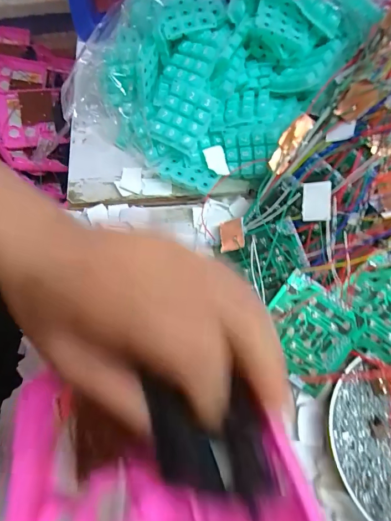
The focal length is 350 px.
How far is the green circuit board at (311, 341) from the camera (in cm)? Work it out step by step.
Endpoints: (345, 305), (290, 379)
Real size ≈ 7.1 cm
Size in the image = sqrt((345 - 290)^2 + (379 - 305)^2) = 92 px
Depth = focal length * real size / size in the image = 350 * 7.1 / 92 = 27.0 cm
